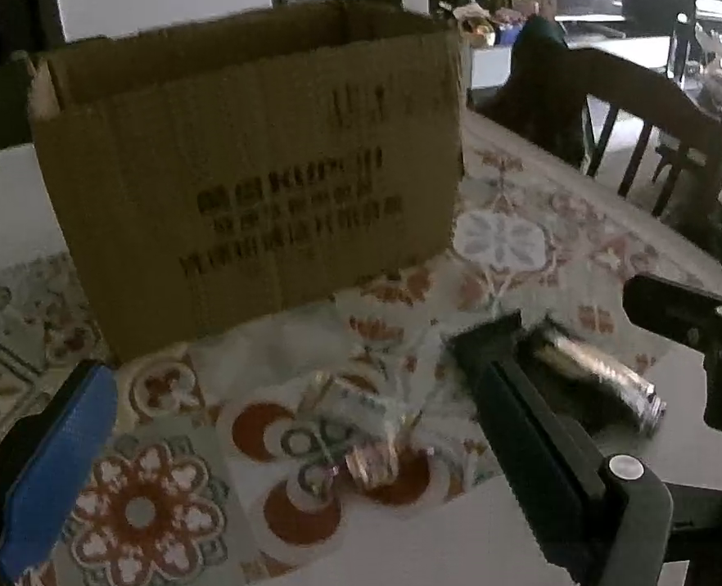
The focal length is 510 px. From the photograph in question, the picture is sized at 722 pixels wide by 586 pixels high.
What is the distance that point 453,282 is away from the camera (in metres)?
0.322

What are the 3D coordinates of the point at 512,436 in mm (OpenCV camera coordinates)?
(31, 29, 95)

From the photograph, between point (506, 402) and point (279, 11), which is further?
point (279, 11)

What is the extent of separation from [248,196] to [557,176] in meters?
0.308

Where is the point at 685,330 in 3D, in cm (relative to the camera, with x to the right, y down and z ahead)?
(10.7, 1.5, 14.0)

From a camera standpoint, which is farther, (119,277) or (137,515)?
(119,277)

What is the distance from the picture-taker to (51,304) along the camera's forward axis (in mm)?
302

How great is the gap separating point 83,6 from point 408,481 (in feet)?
4.406

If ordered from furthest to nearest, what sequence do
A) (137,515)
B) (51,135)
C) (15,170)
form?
(15,170) > (137,515) > (51,135)

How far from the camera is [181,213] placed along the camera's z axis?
8.90 inches

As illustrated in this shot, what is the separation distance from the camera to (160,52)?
29.5 cm

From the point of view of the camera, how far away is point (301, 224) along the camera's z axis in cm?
26.7

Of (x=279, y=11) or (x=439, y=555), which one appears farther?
(x=279, y=11)

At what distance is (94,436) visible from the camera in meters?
0.093

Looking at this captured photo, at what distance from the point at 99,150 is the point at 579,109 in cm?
62.5

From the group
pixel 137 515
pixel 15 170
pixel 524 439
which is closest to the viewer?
pixel 524 439

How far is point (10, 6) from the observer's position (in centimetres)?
97.2

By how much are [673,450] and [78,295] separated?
37.8 cm

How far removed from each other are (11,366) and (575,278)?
1.218 feet

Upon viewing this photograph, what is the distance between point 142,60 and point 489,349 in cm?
28.7

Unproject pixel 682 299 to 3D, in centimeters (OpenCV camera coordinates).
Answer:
(10.5, 0.5, 14.0)

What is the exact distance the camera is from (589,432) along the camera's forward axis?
22.8 cm

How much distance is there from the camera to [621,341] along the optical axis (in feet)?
0.912
